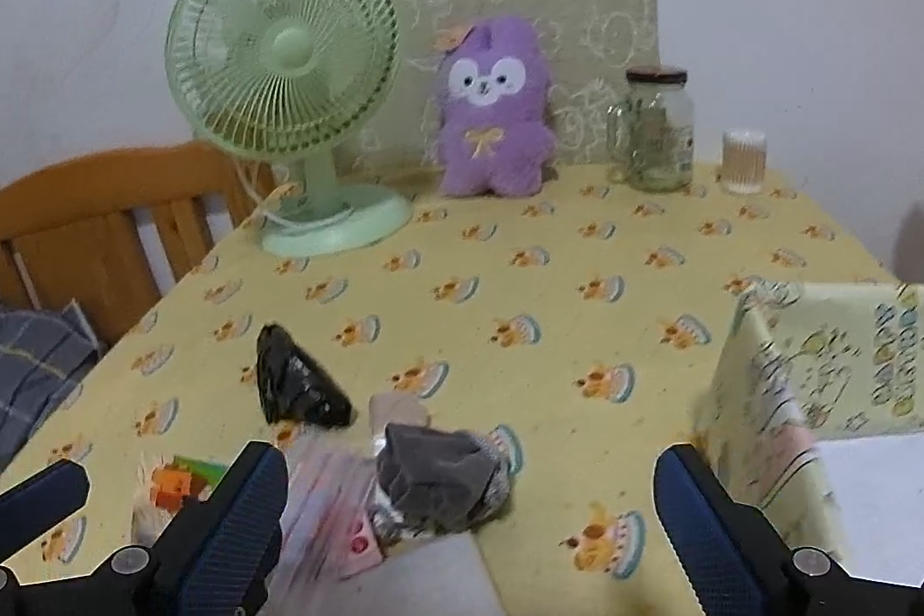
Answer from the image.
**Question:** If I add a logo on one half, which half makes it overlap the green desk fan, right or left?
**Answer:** left

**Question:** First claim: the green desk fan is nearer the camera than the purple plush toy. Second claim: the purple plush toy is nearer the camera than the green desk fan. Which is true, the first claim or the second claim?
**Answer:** the first claim

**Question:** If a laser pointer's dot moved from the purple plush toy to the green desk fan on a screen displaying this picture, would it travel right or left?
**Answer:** left

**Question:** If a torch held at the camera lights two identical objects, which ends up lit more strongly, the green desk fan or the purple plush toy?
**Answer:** the green desk fan

